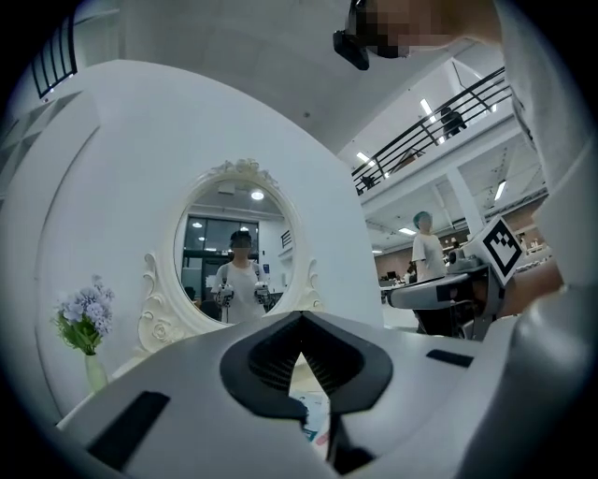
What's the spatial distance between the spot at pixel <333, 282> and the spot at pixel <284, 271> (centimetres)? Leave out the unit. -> 25.4
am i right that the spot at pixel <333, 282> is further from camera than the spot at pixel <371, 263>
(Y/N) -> N
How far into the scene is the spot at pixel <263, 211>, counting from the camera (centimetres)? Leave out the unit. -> 59.1
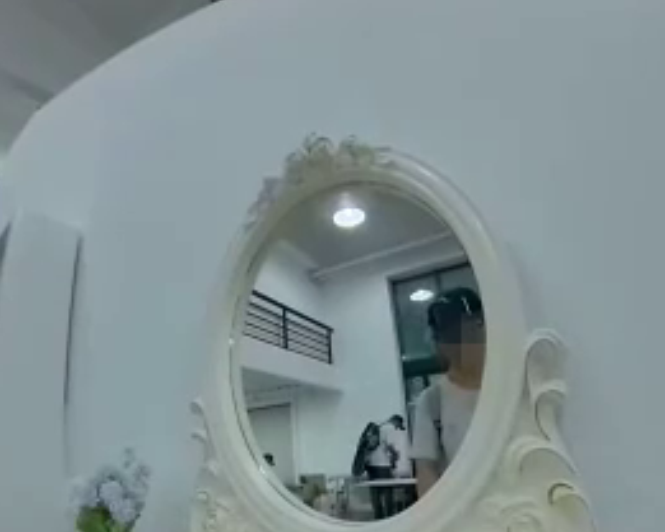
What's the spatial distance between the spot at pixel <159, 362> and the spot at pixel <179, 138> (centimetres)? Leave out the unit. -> 67.6
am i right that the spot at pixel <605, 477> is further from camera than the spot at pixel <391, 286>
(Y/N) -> N
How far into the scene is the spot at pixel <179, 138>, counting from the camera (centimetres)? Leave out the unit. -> 113.5
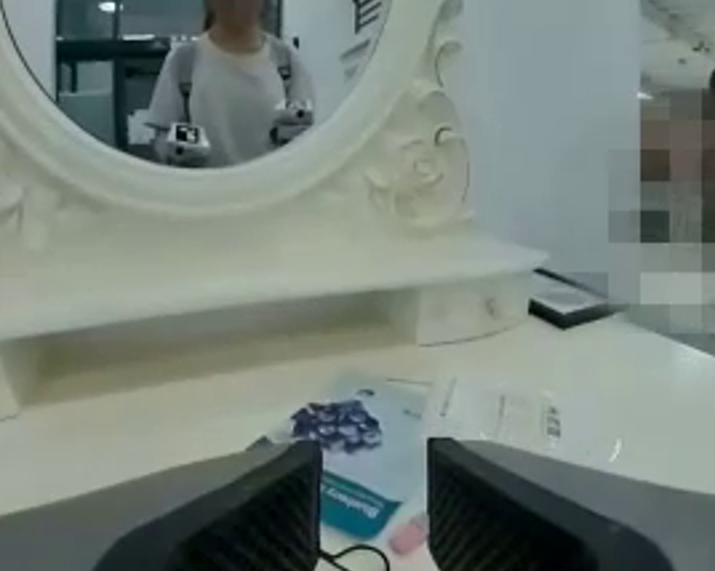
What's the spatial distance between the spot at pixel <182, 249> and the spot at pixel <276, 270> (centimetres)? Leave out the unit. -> 10.4
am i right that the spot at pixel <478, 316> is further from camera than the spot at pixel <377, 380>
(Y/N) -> Y
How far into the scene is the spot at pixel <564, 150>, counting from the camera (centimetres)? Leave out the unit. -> 64.6
